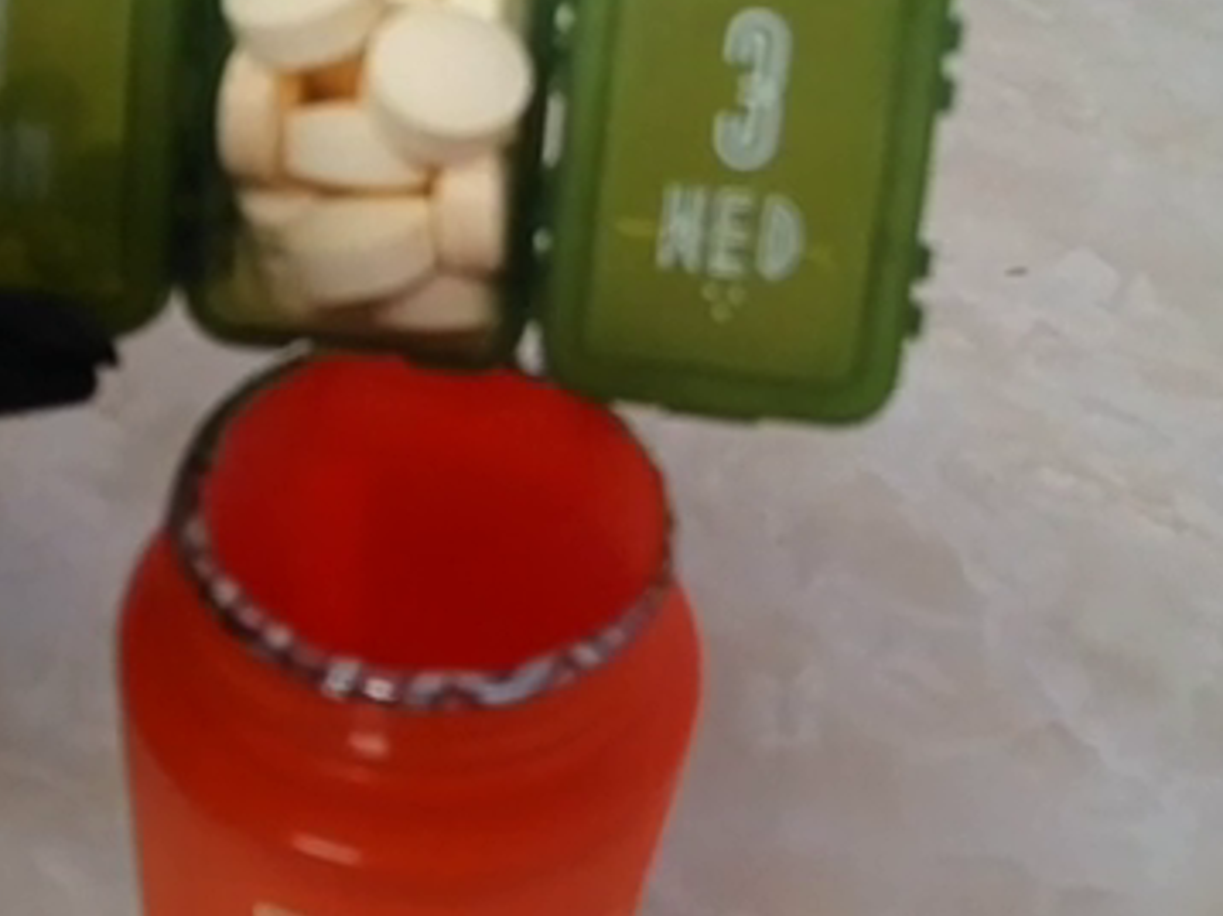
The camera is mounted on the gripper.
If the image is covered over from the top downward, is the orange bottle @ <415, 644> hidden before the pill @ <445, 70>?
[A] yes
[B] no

B

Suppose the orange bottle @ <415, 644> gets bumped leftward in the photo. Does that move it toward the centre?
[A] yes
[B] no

B

